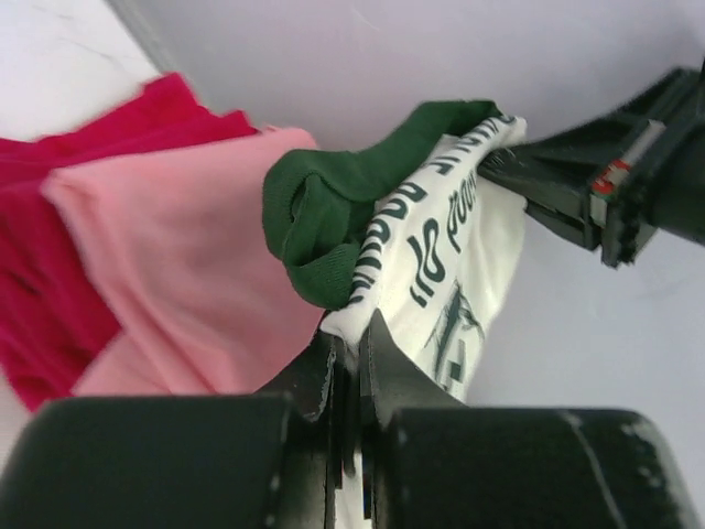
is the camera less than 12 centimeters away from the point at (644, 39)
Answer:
no
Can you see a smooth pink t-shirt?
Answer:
yes
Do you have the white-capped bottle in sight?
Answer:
no
